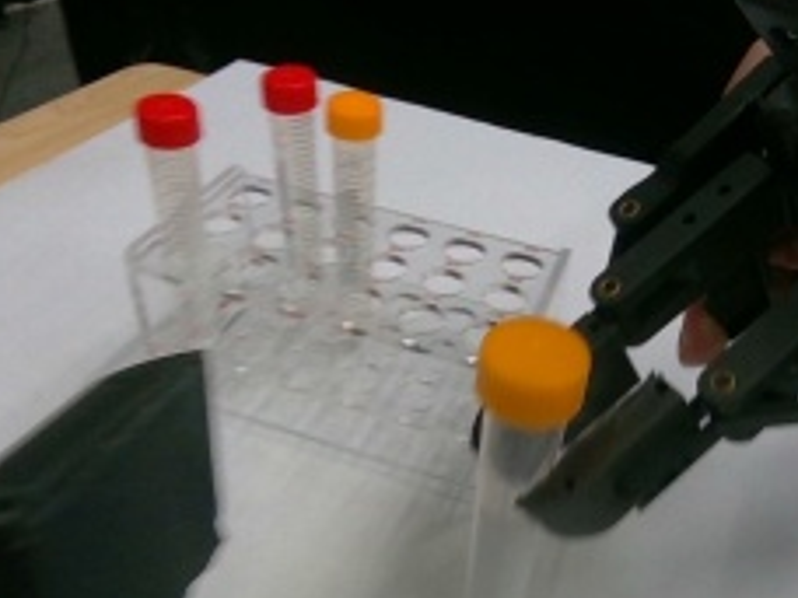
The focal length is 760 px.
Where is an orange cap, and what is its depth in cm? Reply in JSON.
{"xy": [533, 351], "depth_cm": 13.7}
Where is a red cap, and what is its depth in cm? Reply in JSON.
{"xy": [166, 113], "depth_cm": 24.7}
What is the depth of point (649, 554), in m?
0.29
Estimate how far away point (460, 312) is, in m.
0.28
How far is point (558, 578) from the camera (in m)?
0.28
